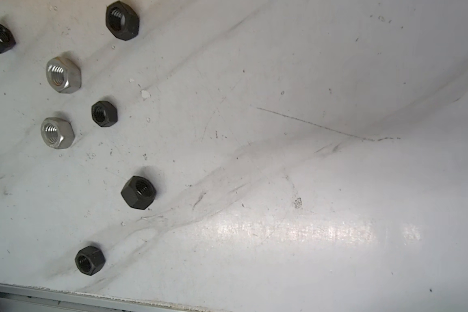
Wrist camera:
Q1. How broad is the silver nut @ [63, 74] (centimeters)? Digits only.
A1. 2.9

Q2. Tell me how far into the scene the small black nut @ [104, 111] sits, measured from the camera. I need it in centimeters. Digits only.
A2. 22.3

